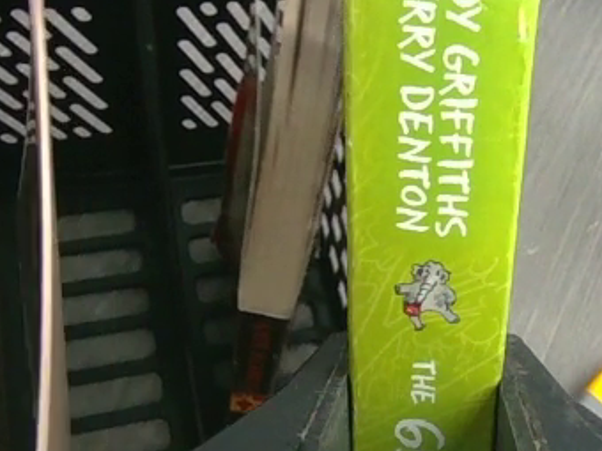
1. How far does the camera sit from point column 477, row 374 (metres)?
0.110 metres
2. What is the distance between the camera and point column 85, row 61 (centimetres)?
35.6 centimetres
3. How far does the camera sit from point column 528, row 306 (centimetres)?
43.2 centimetres
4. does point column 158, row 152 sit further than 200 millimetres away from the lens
yes
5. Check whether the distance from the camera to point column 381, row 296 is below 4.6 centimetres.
no
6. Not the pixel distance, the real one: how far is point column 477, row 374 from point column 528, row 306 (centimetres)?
34.1 centimetres
